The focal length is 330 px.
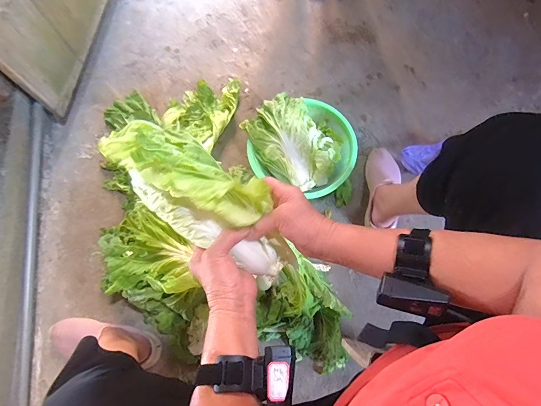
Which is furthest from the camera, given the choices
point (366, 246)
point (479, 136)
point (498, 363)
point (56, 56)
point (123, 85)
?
point (123, 85)

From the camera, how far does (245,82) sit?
3.458 ft

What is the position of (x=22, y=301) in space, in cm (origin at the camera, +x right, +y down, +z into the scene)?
(-58.4, 23.4, 78.8)

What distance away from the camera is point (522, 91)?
102.2cm

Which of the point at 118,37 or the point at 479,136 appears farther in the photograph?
the point at 118,37

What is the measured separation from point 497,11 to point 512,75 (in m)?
0.246

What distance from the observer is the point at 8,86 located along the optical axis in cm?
83.6

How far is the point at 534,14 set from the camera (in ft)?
3.596

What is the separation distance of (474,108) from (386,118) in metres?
0.285

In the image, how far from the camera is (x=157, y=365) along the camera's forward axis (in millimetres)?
797

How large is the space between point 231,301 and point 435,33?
116.0 cm

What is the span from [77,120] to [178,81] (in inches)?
12.58

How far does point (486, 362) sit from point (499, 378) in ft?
0.035

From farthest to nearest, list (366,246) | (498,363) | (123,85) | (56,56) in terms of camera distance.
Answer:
(123,85) > (56,56) > (366,246) > (498,363)

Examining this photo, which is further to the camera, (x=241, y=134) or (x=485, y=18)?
(x=485, y=18)

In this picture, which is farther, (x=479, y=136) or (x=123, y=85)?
(x=123, y=85)

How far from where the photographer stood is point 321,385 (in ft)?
2.526

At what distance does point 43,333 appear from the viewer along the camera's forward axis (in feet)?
2.695

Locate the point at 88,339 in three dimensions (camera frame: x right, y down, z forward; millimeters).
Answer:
(-304, 230, 551)

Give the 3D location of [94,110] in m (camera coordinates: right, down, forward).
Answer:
(-0.531, -0.279, 1.026)

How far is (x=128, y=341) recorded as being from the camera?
71.8cm

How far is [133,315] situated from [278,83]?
0.794 m

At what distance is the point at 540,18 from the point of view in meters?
1.094
